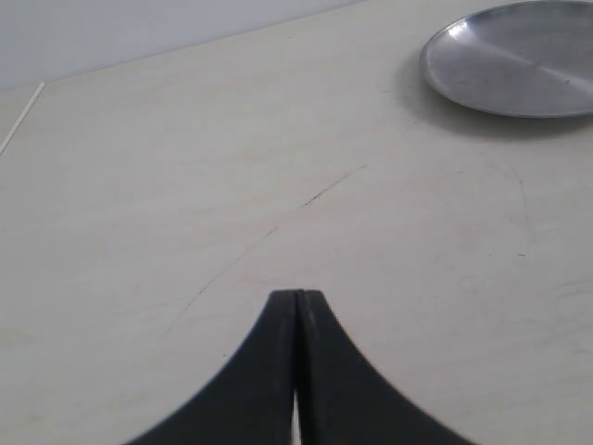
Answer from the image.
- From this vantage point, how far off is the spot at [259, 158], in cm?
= 42.2
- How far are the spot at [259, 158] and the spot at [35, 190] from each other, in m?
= 0.239
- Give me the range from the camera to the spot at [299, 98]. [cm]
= 48.1
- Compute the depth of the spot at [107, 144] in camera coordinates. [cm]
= 50.6
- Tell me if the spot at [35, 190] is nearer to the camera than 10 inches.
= Nope.
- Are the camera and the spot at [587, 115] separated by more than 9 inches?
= Yep.
